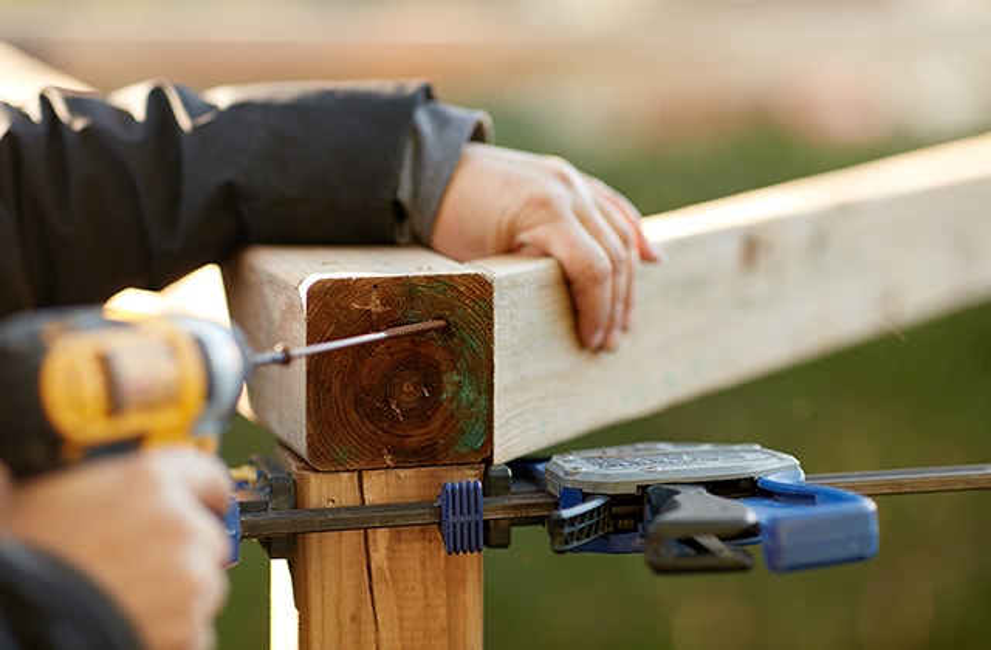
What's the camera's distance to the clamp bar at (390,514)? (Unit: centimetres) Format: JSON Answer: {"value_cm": 100.4}
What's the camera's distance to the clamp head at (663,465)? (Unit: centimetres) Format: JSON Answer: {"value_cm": 102.8}
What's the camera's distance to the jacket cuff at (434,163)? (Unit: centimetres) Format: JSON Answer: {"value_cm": 117.8}
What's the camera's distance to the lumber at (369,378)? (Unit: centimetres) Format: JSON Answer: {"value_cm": 101.8}
